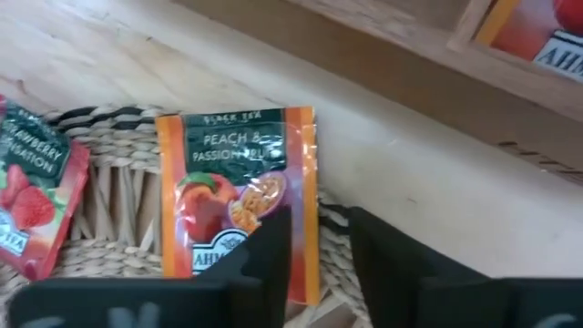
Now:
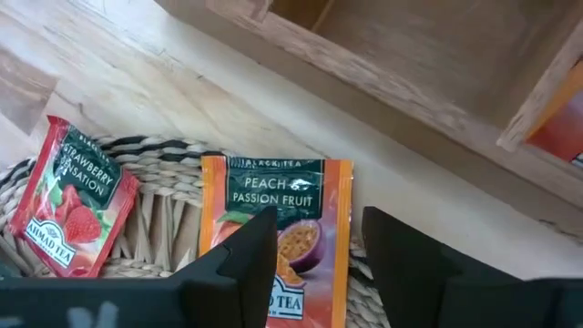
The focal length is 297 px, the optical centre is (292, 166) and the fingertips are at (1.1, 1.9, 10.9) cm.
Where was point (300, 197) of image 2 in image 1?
[263, 150]
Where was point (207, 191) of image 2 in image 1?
[165, 155]
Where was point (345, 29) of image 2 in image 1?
out of view
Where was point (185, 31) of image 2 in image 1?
out of view
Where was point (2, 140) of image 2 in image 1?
out of view
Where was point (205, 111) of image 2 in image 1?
[156, 74]
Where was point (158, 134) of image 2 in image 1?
[109, 102]
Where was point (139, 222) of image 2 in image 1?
[97, 198]
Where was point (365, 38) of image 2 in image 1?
out of view
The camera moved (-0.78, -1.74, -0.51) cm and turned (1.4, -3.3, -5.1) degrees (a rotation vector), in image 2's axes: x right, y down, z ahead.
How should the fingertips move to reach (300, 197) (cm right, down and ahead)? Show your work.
Match in image 1: (263, 150)
Lens distortion: small
Without the rotation = (263, 150) rotated by (-1.4, 3.3, 5.1) degrees = (281, 156)
Parallax in y = 156 - 197 = -41 px
Pixels from centre = 156 - 166 = -10 px
Depth = (focal length * move down - pixels from centre * move ahead) / parallax = (297 * (-1.74) - (-10) * (-0.51)) / (-41) = (-516.78 - 5.1) / (-41) = -521.88 / (-41) = 12.7 cm
Right of the camera = (x - centre x) * depth / focal length = (300 - 292) * 12.7 / 297 = 0.3 cm
Down from the camera = (y - centre y) * depth / focal length = (197 - 166) * 12.7 / 297 = 1.3 cm
Offset = (right, down, depth) - fingertips = (0.3, 1.3, 12.7) - (1.1, 1.9, 10.9) = (-0.8, -0.6, 1.8) cm
Is that point where the fingertips would close? no
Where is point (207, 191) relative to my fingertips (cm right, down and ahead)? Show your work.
Match in image 1: (165, 155)
Lens distortion: small
Without the rotation = (165, 155) rotated by (-1.4, 3.3, 5.1) degrees = (186, 152)
Parallax in y = 152 - 191 = -39 px
Pixels from centre = 152 - 166 = -14 px
Depth = (focal length * move down - pixels from centre * move ahead) / parallax = (297 * (-1.74) - (-14) * (-0.51)) / (-39) = (-516.78 - 7.14) / (-39) = -523.92 / (-39) = 13.4 cm
Right of the camera = (x - centre x) * depth / focal length = (207 - 292) * 13.4 / 297 = -3.8 cm
Down from the camera = (y - centre y) * depth / focal length = (191 - 166) * 13.4 / 297 = 1.1 cm
Offset = (right, down, depth) - fingertips = (-3.8, 1.1, 13.4) - (1.1, 1.9, 10.9) = (-4.9, -0.8, 2.5) cm
Is that point where the fingertips would close? no
